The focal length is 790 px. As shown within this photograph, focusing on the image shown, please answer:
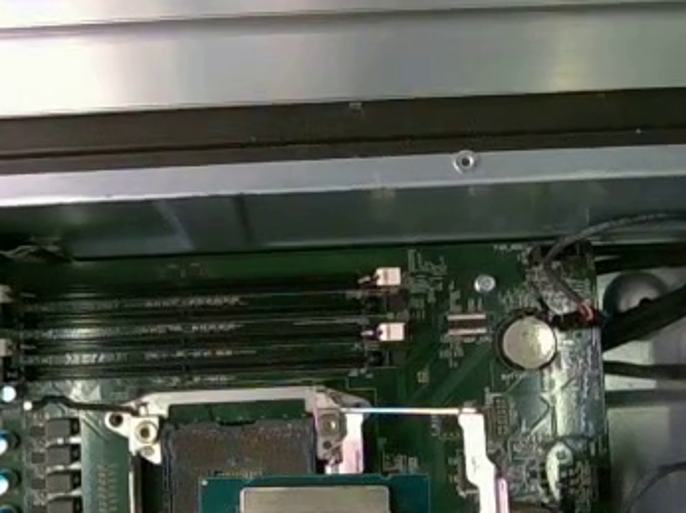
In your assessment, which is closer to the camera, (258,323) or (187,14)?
(258,323)

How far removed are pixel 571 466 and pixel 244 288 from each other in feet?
0.474

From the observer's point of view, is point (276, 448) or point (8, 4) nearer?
point (276, 448)

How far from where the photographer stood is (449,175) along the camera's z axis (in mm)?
166

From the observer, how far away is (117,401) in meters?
0.297

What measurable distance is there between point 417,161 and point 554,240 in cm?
16.5

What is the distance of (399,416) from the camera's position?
12.03 inches

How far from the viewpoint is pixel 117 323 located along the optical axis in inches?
11.85

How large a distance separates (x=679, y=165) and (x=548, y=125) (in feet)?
0.093

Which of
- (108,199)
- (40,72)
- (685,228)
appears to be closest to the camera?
(108,199)

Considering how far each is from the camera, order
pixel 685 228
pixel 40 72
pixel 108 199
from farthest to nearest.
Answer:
pixel 40 72 > pixel 685 228 > pixel 108 199

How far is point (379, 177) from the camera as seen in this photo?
16.4cm

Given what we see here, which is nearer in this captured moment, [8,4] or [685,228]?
[685,228]

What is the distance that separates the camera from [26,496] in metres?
0.291

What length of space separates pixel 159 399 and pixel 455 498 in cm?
12.0

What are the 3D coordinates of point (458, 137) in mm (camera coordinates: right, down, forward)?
(24, -25, 167)

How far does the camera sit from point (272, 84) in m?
0.328

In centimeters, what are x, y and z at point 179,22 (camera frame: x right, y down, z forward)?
(-6.9, -9.9, 32.9)

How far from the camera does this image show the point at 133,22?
0.328m

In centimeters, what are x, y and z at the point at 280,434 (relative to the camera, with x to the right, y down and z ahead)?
(-2.4, 6.9, 29.8)

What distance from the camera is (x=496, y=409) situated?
309 millimetres

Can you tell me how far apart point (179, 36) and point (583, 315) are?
19.9cm

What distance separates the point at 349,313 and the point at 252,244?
0.046 metres
